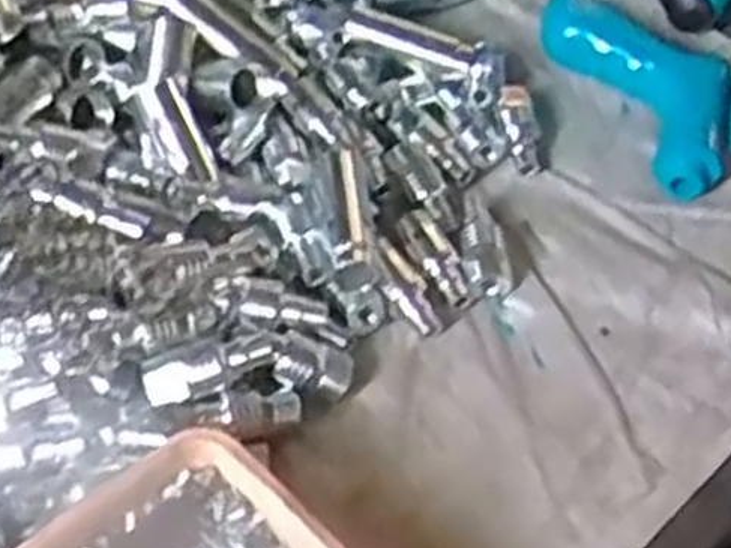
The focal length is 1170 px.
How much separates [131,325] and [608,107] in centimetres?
30.0

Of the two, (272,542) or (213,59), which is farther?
(213,59)

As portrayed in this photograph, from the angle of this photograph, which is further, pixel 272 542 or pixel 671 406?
pixel 671 406

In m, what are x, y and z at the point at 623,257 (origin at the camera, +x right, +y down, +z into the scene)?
(0.127, -0.008, 0.570)

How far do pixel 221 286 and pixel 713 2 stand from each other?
1.107 ft

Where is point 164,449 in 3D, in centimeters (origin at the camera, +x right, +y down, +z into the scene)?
(-7.6, 6.6, 45.4)

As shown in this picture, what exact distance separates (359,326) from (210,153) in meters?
0.110

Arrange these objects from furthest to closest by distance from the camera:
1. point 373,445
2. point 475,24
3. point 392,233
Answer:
1. point 475,24
2. point 392,233
3. point 373,445

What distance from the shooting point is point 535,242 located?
576mm

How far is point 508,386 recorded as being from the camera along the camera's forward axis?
1.717 feet

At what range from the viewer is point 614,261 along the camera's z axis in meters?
0.568

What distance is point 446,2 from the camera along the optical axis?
0.673m

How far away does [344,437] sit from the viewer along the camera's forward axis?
1.672ft

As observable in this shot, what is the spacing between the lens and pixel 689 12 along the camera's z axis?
2.188 feet

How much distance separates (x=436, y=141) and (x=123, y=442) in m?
0.231

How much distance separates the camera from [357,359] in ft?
1.733

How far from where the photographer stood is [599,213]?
1.942 ft

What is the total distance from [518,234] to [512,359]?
0.070 meters

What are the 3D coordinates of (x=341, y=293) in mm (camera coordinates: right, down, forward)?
(-10, 9, 525)

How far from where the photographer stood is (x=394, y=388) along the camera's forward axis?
52.4 cm

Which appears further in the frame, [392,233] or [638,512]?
[392,233]

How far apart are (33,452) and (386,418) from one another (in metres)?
0.148

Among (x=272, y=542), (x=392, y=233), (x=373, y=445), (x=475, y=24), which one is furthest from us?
(x=475, y=24)
